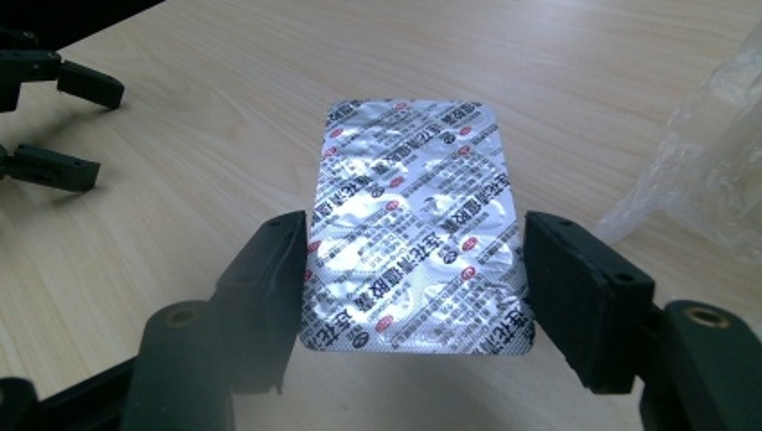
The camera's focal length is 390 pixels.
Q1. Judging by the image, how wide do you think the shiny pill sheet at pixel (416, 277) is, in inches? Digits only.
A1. 1.9

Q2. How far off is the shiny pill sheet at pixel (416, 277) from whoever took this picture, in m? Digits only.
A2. 0.086

